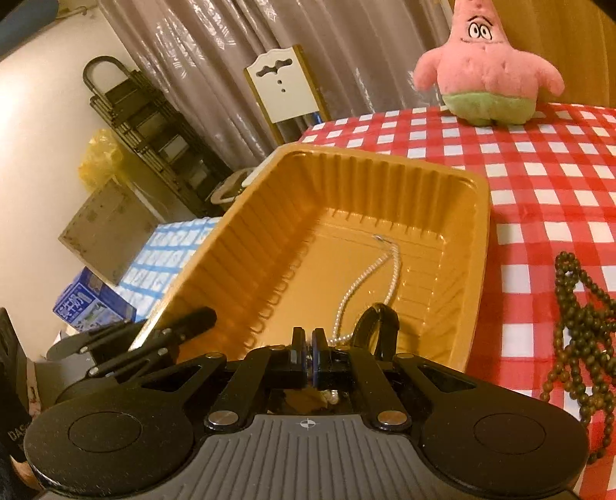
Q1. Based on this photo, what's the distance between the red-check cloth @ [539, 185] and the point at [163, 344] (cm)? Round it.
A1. 39

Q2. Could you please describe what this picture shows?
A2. A black robot gripper reaches over a yellow-orange bin holding a strand of white beads, on a table with a red-and-white checked cloth, a pink starfish plush and a strand of dark green beads.

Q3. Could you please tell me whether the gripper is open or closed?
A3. The gripper looks closed, or nearly so, with its fingertips close together.

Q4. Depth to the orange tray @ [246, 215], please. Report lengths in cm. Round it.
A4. 25

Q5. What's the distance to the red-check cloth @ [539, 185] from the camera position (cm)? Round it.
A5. 23

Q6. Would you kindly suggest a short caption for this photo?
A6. Robot gripper over a tabletop bin

